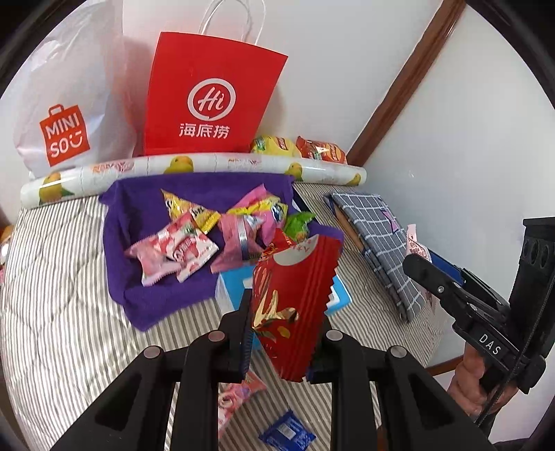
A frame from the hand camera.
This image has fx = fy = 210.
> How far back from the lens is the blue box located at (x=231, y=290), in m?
0.216 m
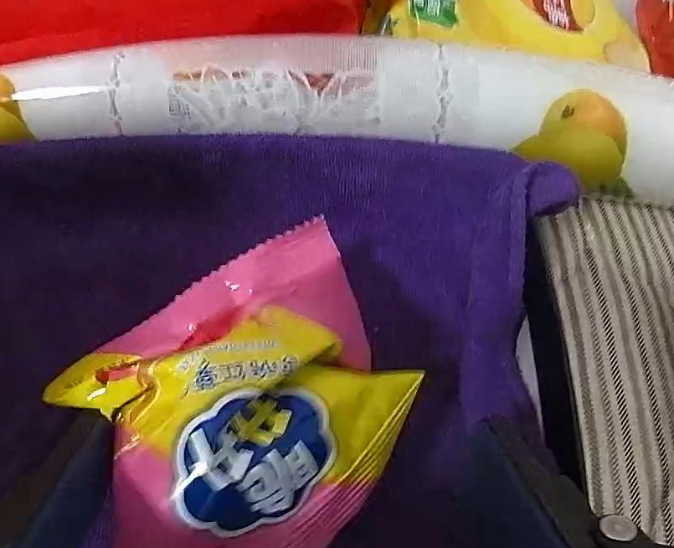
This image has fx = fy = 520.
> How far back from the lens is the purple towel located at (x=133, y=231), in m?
0.191 m
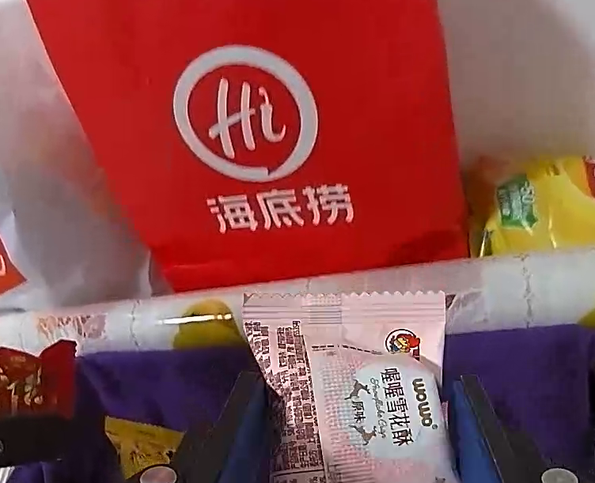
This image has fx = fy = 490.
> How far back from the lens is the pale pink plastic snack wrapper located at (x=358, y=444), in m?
0.106 m
